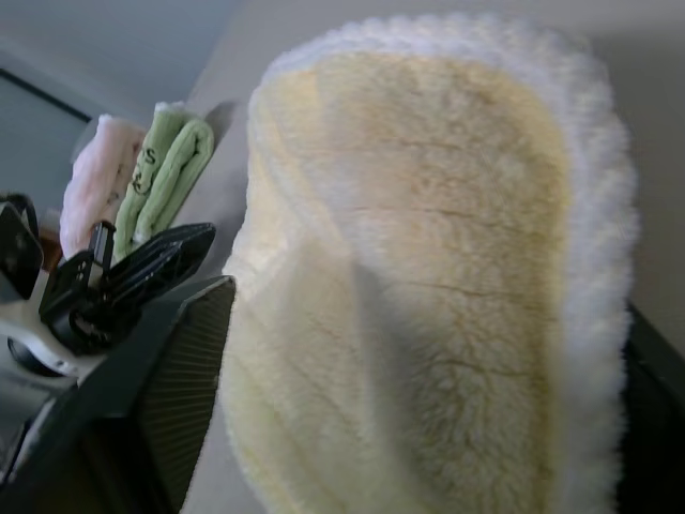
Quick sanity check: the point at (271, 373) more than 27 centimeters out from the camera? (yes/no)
No
